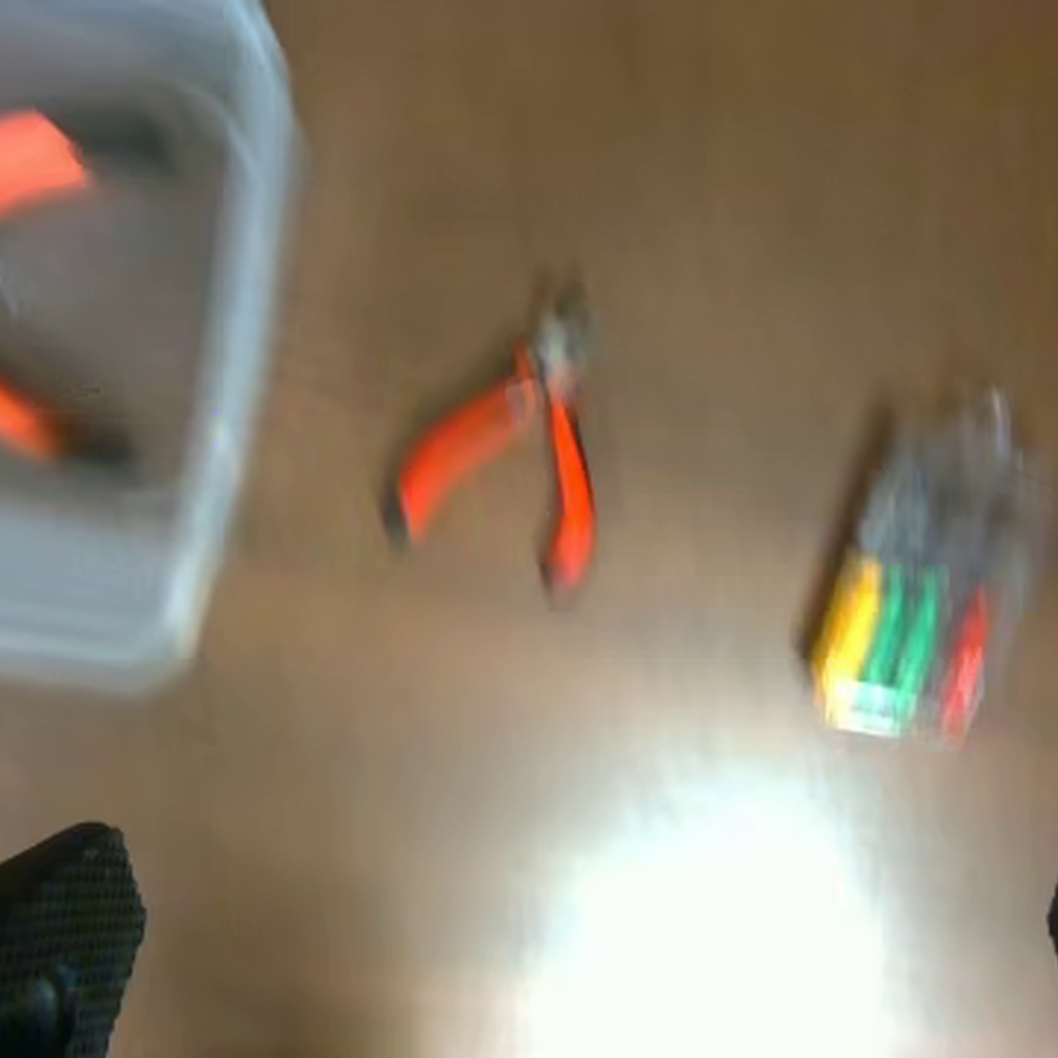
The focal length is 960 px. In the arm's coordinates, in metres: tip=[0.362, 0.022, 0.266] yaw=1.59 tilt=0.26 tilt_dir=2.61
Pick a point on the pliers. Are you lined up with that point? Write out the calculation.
Pliers: pixel (471, 436)
Going straight down, the gripper lands at: (491, 468)
Gap right in the picture ≈ -0.008 m
Gap up in the picture ≈ 0.013 m
Picture right, in the arm's axes = (cos(yaw), sin(yaw)) = (cos(1.59), sin(1.59)) = (-0.019, 1.000)
Picture up, in the arm's axes = (-sin(yaw), cos(yaw)) = (-1.000, -0.019)
Move = gap right * picture right + gap up * picture up = -0.008 * (-0.019, 1.000) + 0.013 * (-1.000, -0.019) = (-0.013, -0.008) m
New position = tip + move = (0.362, 0.022) + (-0.013, -0.008) = (0.349, 0.014) m
Length of the move = sqrt((-0.013)^2 + (-0.008)^2) = 0.015 m
Lined up (within 0.02 m)? 0.015 < 0.02, so yes
